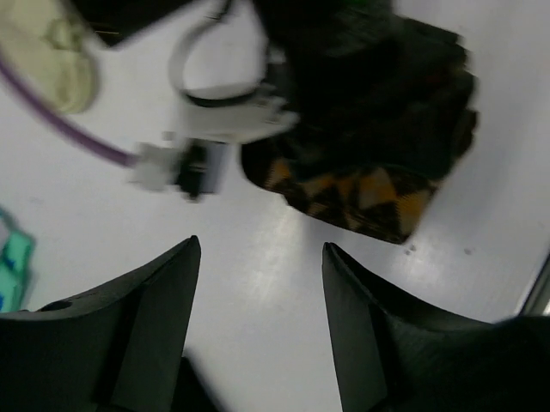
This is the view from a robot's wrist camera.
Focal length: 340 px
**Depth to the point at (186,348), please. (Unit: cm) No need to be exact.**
Depth: 31 centimeters.

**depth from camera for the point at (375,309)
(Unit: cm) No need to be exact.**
Somewhere near 8 centimeters.

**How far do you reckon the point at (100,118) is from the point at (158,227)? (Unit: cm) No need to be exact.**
12 centimeters or so.

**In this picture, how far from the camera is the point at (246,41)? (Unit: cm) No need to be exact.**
Roughly 28 centimeters from the viewpoint.

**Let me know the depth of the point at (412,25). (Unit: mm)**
I'd say 166 millimeters.

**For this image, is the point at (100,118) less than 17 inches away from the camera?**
Yes

